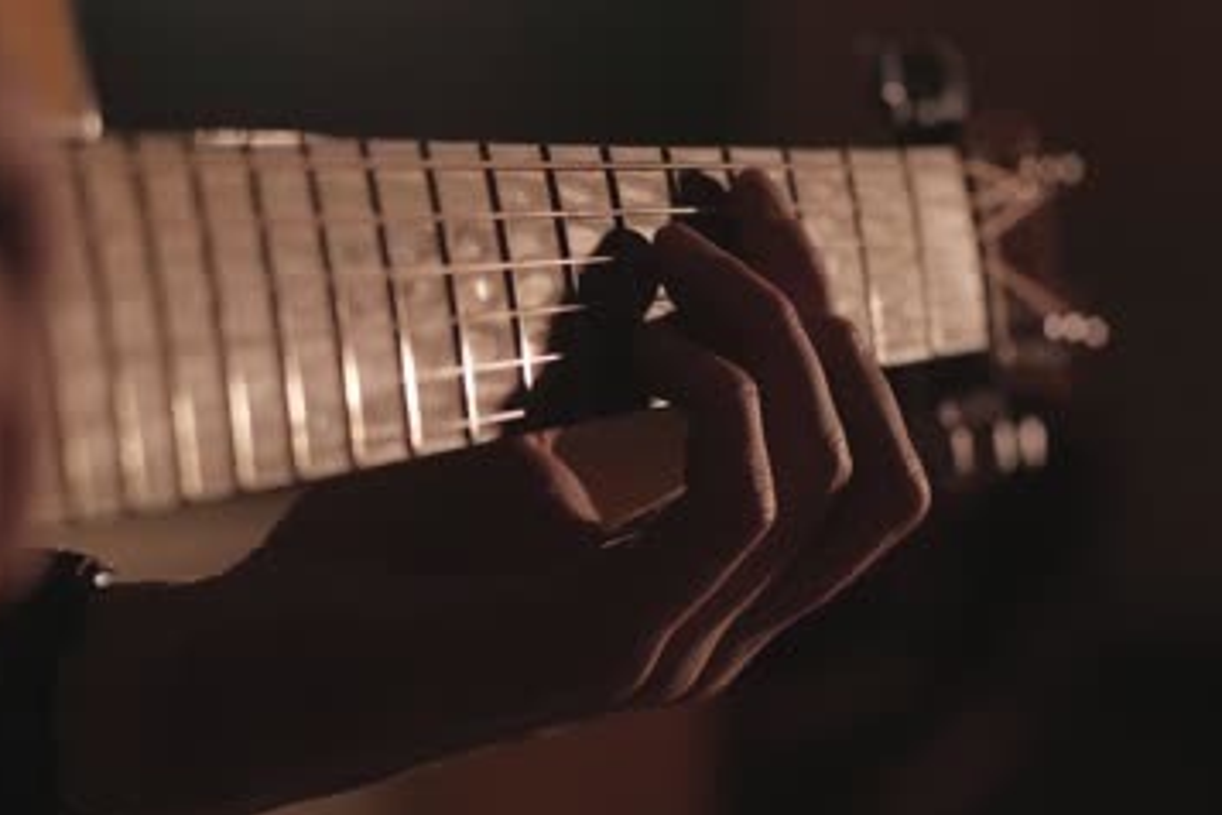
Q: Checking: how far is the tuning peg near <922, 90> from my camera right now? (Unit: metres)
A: Depth: 0.664 metres.
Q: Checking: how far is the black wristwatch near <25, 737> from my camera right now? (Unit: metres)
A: Depth: 0.529 metres.
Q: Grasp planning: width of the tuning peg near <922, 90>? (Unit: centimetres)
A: Maybe 2.3 centimetres.
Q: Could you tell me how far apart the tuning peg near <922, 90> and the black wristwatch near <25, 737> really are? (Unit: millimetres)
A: Roughly 281 millimetres in a straight line.
